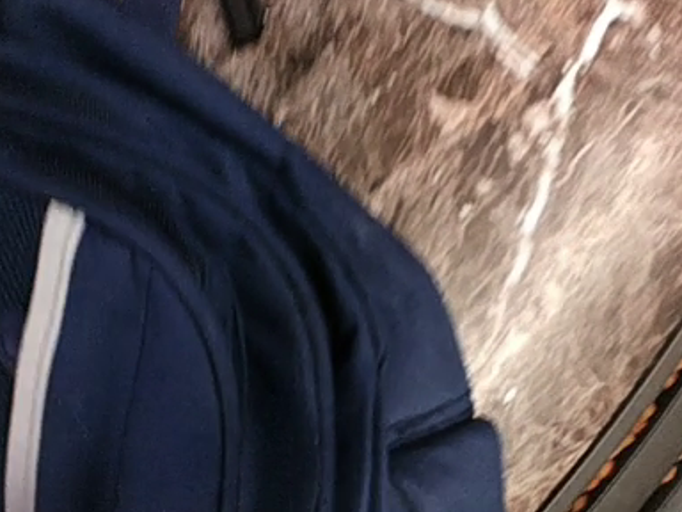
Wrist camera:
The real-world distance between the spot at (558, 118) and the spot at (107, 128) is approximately one hundred fifty-nine millimetres.
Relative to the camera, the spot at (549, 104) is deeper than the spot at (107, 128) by sixty millimetres.
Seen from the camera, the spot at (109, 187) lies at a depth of one hundred forty-nine millimetres.
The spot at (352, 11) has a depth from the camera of two hundred seventeen millimetres.
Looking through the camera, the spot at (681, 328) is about two hundred nineteen millimetres away.
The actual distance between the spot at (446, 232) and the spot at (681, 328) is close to one hundred six millimetres.
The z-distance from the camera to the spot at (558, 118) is two hundred seventeen millimetres.
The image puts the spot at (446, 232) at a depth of two hundred nineteen millimetres.
